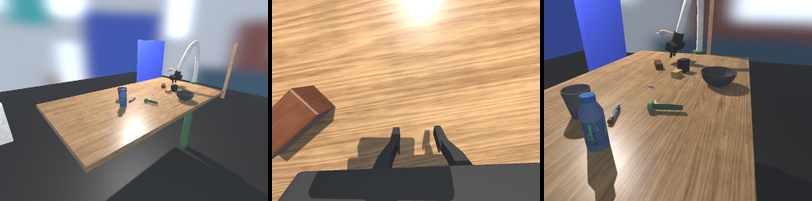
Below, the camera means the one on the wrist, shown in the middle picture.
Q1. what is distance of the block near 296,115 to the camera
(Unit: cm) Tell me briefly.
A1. Roughly 11.4 centimetres from the viewpoint.

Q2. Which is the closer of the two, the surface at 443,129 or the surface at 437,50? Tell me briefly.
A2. Should be the surface at 437,50.

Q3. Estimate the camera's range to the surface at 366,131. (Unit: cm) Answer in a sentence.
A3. The depth is 15.3 centimetres.

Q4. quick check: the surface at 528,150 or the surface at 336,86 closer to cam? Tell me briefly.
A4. The surface at 336,86.

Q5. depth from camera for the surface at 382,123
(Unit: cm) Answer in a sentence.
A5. The camera is 15.1 centimetres from the surface at 382,123.

